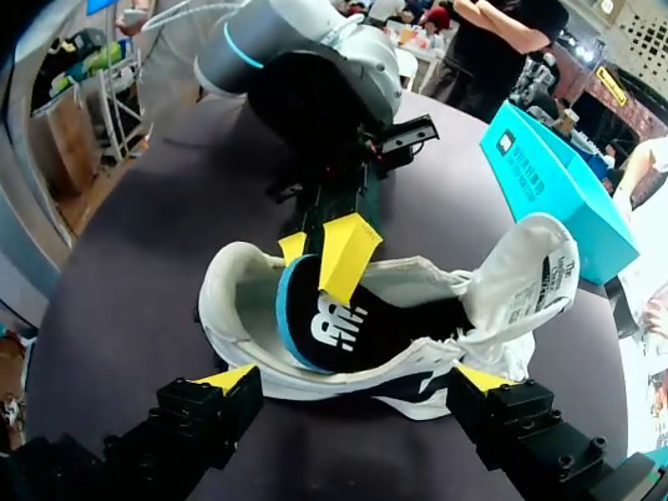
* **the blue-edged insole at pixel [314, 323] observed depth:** 118 mm
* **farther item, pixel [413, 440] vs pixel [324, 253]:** pixel [413, 440]
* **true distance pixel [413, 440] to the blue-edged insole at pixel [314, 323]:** 156 mm
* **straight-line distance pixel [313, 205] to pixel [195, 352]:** 155 mm
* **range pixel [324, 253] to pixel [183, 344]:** 159 mm
